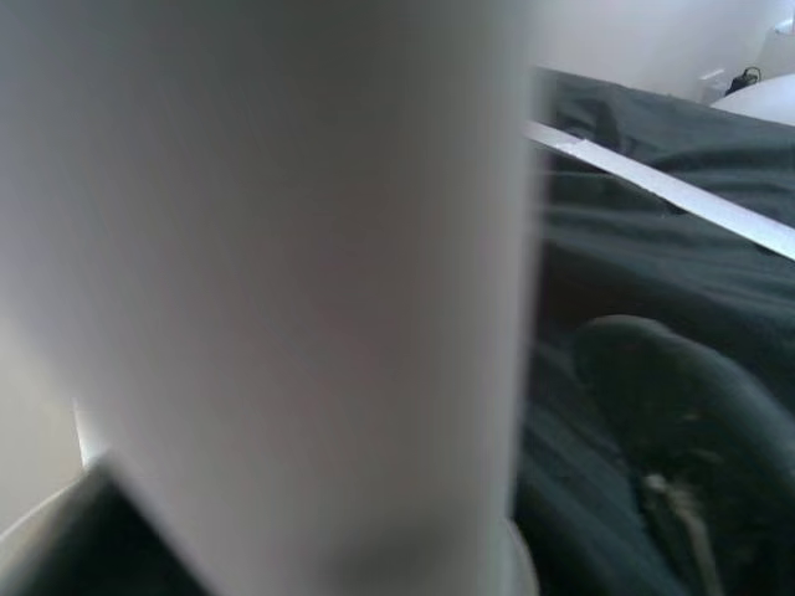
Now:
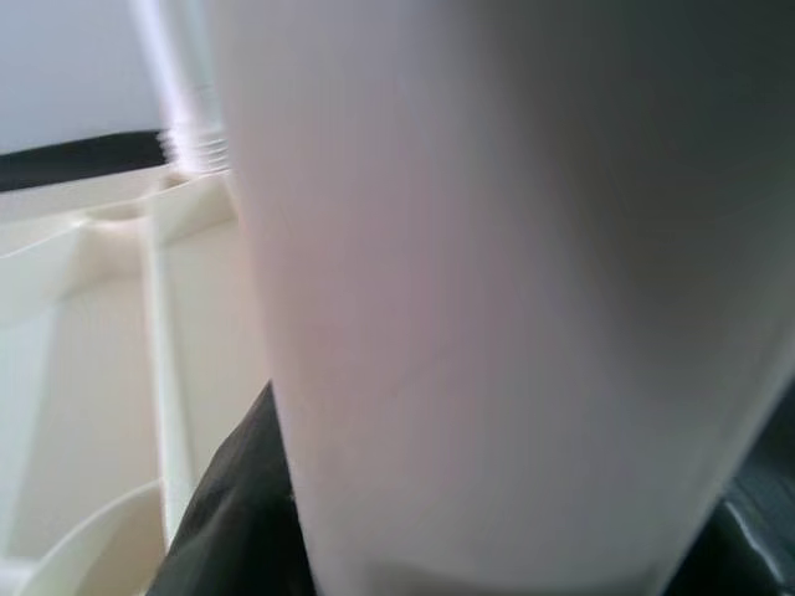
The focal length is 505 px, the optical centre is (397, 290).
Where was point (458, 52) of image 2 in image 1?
out of view
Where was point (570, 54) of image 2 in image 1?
out of view
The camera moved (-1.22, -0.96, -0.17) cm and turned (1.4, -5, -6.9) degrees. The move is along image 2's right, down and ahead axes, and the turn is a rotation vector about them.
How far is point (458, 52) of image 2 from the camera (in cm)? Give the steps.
Same point in image 1: out of view, so can't triangulate
Depth by eye ≈ 7.2 cm
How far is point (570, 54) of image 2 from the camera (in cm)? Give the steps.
Same point in image 1: out of view, so can't triangulate
Depth by eye ≈ 6.6 cm
